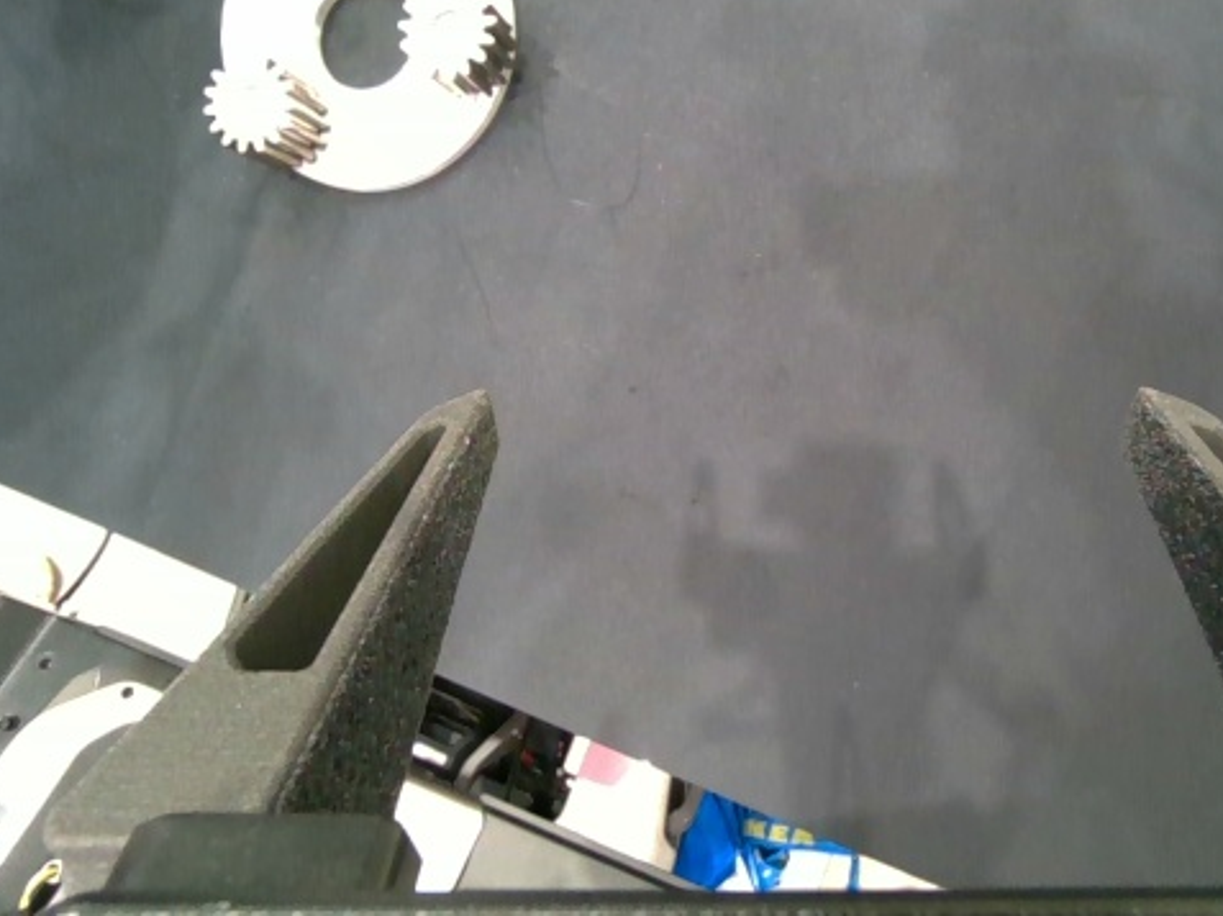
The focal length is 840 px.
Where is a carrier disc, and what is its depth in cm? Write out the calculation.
Location: (388, 147)
Edge pixels: (206, 92), (506, 92)
Size in the image = 506 - 206 = 300 px
Real size ≈ 13.7 cm
Distance from the camera = focal length · real size / size in the image = 840 · 13.7 / 300 = 38.4 cm
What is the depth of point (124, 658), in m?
0.466
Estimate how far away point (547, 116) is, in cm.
37.6
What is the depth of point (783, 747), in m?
0.377
